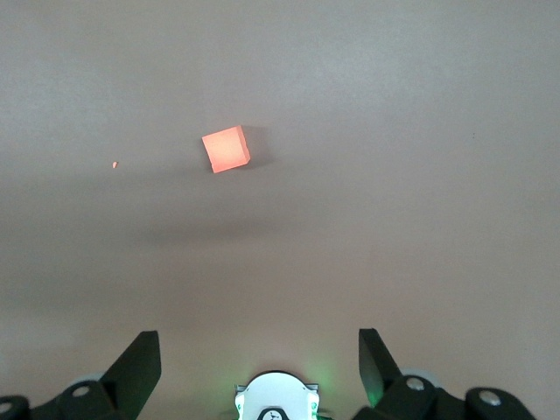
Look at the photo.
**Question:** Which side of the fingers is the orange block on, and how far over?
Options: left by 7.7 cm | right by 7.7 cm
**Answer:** left by 7.7 cm

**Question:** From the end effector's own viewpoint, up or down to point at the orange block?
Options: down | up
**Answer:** up

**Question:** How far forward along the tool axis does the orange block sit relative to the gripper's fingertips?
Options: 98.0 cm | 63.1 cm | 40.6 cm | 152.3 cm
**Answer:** 40.6 cm

